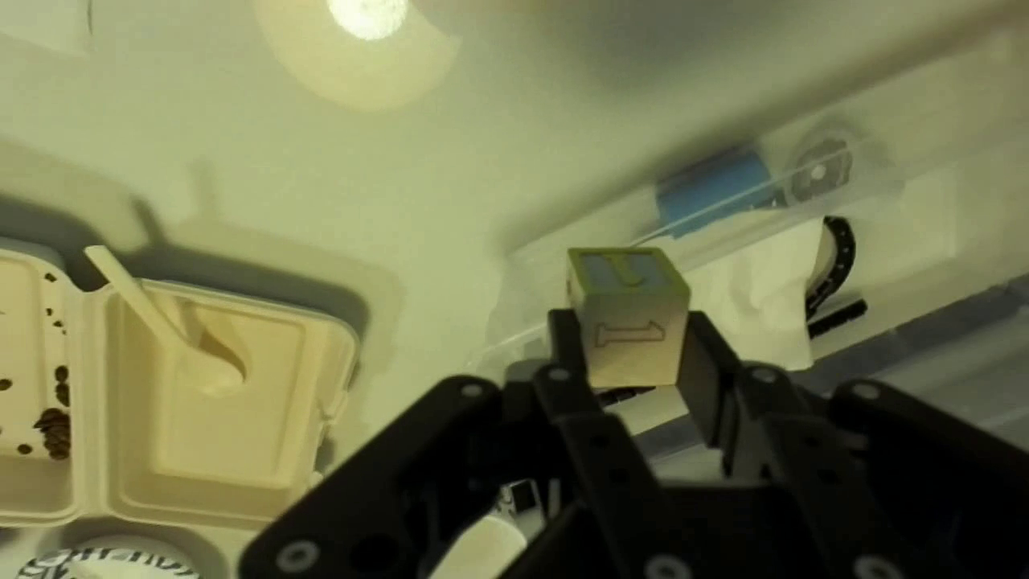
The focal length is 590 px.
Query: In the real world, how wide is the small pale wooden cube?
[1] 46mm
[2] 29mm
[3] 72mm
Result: [2]
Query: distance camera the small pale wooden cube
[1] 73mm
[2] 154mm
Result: [2]
